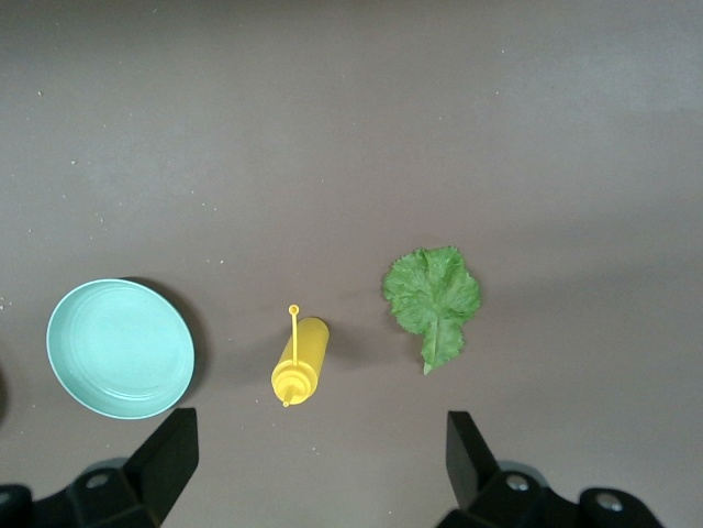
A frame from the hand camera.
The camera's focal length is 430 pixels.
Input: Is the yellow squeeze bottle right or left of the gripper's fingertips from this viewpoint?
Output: left
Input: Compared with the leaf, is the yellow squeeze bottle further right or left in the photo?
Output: left
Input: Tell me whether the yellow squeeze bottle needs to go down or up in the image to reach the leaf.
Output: up
